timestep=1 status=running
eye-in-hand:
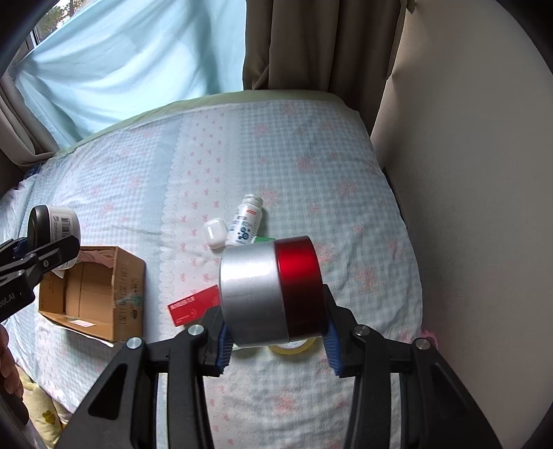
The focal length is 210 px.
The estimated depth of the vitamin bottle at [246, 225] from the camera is 0.361 meters.
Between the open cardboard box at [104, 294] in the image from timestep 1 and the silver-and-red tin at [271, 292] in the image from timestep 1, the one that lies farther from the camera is the open cardboard box.
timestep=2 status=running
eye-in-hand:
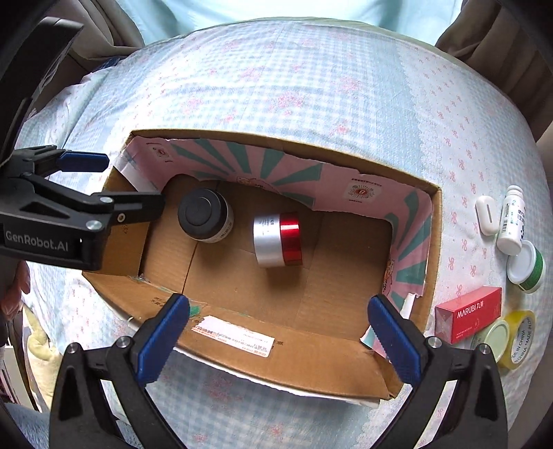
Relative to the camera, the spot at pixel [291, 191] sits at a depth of 0.209 meters.
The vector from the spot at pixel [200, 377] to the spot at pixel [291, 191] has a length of 0.246 meters.
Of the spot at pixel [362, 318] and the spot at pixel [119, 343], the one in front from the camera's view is the spot at pixel [119, 343].
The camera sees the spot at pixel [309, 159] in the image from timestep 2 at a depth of 0.148 meters.
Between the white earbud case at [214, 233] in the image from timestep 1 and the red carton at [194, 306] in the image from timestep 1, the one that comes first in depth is the red carton.
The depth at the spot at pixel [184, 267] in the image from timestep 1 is 0.378 meters.
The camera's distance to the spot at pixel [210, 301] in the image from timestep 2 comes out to 0.227 meters.
